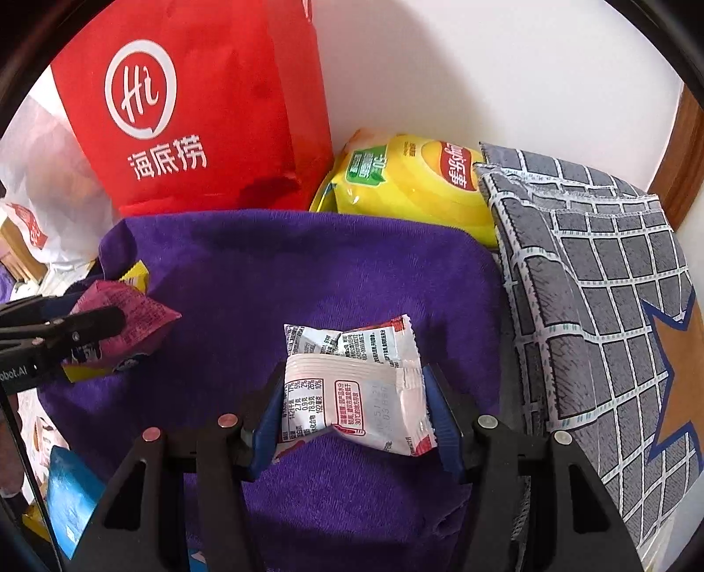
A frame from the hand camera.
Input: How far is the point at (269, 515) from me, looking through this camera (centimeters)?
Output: Around 10.3 cm.
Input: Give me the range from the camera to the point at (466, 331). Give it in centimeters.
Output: Somewhere near 12.7 cm.
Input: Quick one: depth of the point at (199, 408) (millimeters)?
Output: Depth: 135 mm.
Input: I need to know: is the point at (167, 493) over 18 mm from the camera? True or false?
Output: true
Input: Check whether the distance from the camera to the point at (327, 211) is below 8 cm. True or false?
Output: false
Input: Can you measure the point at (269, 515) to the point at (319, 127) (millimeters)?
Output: About 270 mm, straight-line.
